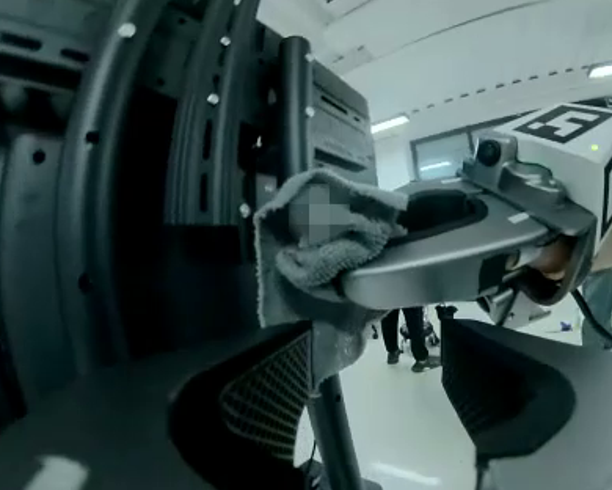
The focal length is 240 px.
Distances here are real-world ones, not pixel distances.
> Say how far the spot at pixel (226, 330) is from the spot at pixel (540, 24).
approximately 297.7 centimetres
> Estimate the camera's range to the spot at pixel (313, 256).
approximately 11.0 centimetres
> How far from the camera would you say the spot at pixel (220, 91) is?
approximately 25.1 centimetres
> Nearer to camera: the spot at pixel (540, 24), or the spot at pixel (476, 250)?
the spot at pixel (476, 250)
